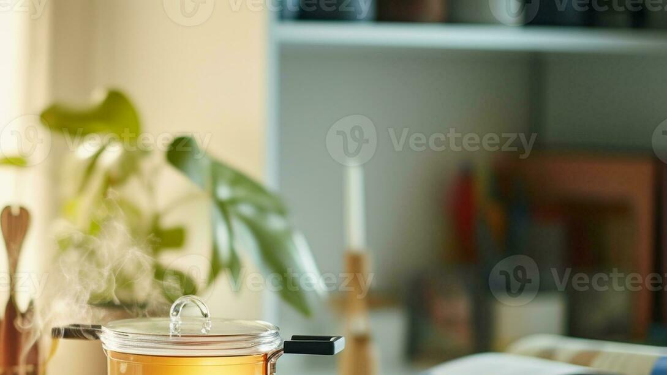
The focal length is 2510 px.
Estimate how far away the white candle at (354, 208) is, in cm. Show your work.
Edge pixels: (355, 165), (354, 250)
Actual size ≈ 11.2 cm
Apparent size = √((355 − 354)² + (250 − 165)²) = 85 px
Distance from the camera = focal length × actual size ÷ apparent size = 2510 × 11.2 ÷ 85 = 330.7 cm
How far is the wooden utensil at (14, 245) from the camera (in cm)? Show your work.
Edge pixels: (13, 205), (13, 299)
Actual size ≈ 9.6 cm
Apparent size = 299 − 205 = 94 px
Distance from the camera = focal length × actual size ÷ apparent size = 2510 × 9.6 ÷ 94 = 256.3 cm
